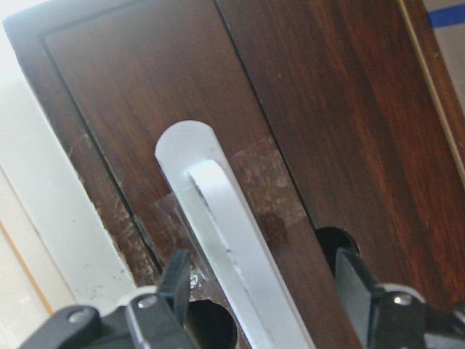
Prompt: In image terms, is the handle at (217,211) left of the end effector? True or false?
Response: true

Prompt: In the eye-in-hand camera, how far vertically is the handle at (217,211) from the gripper's approach line? Roughly is fine. Reply in plain English.
Response: 3 cm up.

